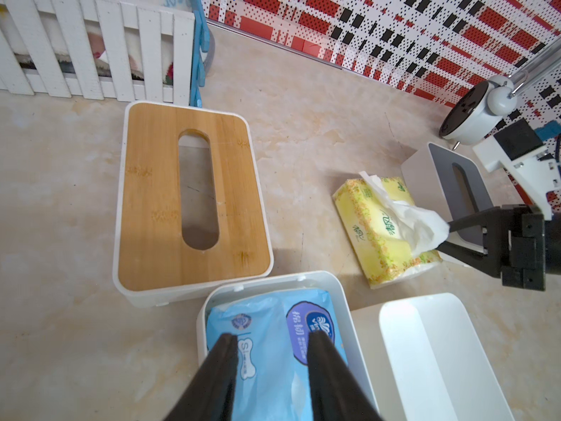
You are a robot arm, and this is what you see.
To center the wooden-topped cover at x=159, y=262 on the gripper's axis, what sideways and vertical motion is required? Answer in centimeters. The in-plane displacement from the gripper axis to the wooden-topped cover at x=159, y=262 amounts to 8.2 cm left and 2.4 cm down.
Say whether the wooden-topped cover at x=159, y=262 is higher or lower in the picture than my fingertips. In the picture, the wooden-topped cover at x=159, y=262 appears higher than the fingertips.
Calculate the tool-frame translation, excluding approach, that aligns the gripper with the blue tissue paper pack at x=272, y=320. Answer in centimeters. Move the gripper 0.2 cm right and 6.4 cm down.
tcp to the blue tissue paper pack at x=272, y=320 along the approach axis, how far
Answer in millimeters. Estimated 65 mm.
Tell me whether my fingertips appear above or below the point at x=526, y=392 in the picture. The fingertips appear above the point at x=526, y=392 in the picture.
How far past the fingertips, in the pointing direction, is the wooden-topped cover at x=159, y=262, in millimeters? Approx. 80 mm.
